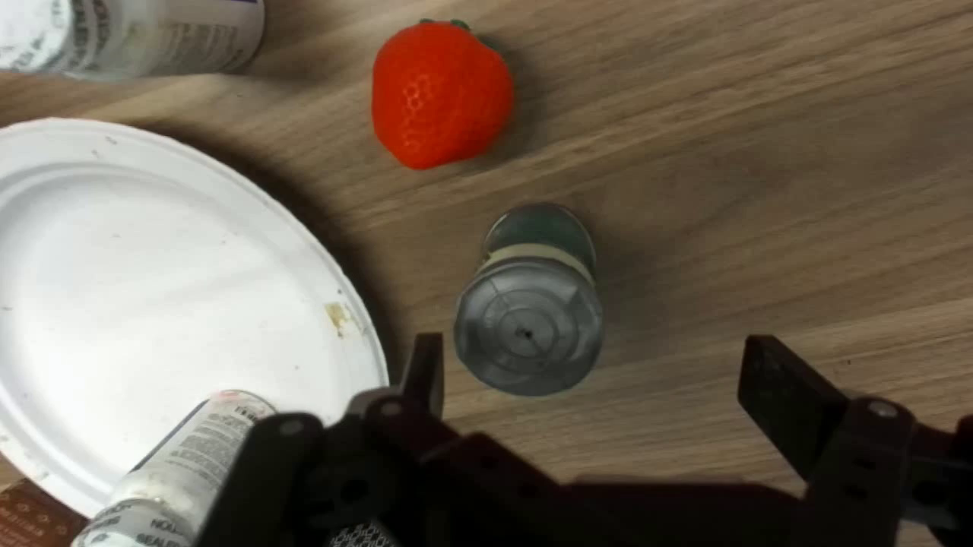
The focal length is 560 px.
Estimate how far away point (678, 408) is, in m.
0.241
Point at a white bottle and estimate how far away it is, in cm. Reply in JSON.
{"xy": [82, 39], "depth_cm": 13.3}
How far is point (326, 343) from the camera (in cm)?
24.8
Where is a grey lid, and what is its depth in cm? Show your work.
Location: (528, 316)
Edge pixels: (454, 326), (601, 326)
Apparent size = 601 − 454 = 147 px
Real size ≈ 4.3 cm
Distance = focal length × real size / apparent size = 560 × 4.3 / 147 = 16.4 cm
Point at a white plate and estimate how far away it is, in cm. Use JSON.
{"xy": [180, 297], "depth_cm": 25.1}
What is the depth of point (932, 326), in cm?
21.2
